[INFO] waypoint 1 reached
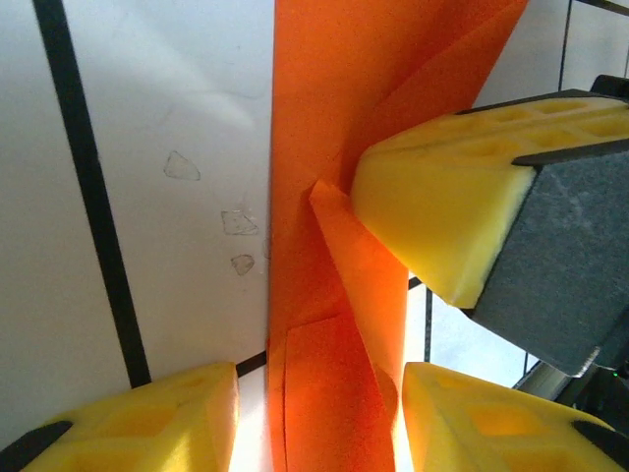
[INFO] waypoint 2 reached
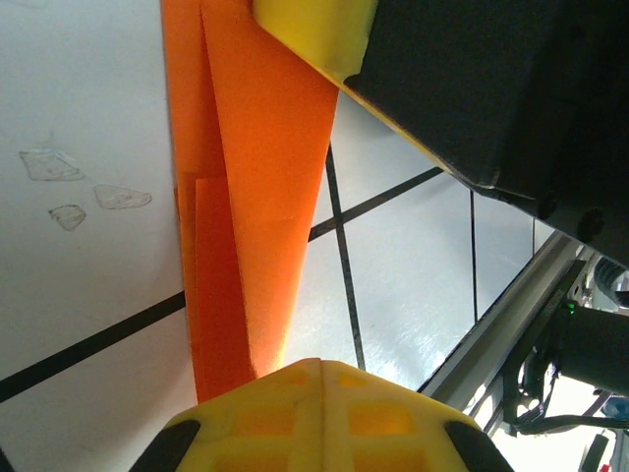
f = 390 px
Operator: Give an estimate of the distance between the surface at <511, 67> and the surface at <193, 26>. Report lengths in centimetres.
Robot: about 6.6 centimeters
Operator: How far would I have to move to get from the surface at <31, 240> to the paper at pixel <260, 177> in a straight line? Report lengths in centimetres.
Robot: about 4.9 centimeters
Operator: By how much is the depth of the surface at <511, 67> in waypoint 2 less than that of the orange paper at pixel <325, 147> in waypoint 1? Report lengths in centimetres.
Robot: 2.7 centimeters
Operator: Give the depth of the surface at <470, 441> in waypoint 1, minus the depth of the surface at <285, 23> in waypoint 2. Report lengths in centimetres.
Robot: -2.5 centimeters
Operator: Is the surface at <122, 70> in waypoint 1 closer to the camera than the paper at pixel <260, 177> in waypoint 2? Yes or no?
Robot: yes
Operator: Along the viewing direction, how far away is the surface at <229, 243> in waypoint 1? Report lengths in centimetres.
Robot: about 8.6 centimeters
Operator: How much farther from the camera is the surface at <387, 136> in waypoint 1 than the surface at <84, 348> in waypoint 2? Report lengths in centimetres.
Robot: 2.7 centimeters
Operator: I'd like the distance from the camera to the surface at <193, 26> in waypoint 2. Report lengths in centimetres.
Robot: about 8.5 centimeters
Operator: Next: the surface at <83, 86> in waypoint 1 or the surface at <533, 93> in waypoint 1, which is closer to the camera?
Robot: the surface at <83, 86> in waypoint 1
